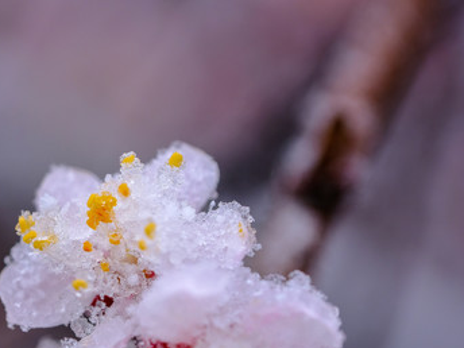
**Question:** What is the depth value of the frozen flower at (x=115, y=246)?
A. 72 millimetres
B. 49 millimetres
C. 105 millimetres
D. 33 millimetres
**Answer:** C. 105 millimetres

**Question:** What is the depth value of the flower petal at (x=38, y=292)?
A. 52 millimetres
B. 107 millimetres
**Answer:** B. 107 millimetres

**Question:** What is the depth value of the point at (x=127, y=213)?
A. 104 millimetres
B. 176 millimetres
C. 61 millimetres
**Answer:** A. 104 millimetres

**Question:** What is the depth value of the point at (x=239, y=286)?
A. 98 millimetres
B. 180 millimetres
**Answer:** A. 98 millimetres

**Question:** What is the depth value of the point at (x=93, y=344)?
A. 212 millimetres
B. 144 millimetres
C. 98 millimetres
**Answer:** C. 98 millimetres

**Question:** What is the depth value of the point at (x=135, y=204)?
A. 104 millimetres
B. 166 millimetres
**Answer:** A. 104 millimetres

